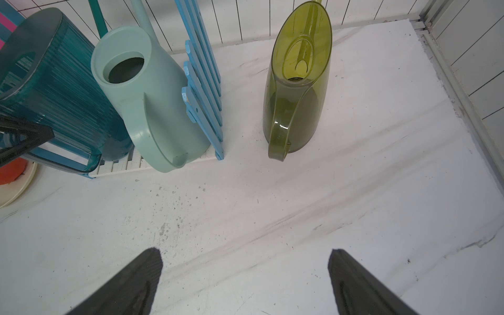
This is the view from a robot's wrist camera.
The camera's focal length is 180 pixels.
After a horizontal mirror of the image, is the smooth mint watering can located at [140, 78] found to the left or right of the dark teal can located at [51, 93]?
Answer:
left
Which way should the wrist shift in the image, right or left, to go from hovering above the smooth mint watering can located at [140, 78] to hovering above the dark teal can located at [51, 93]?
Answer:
left
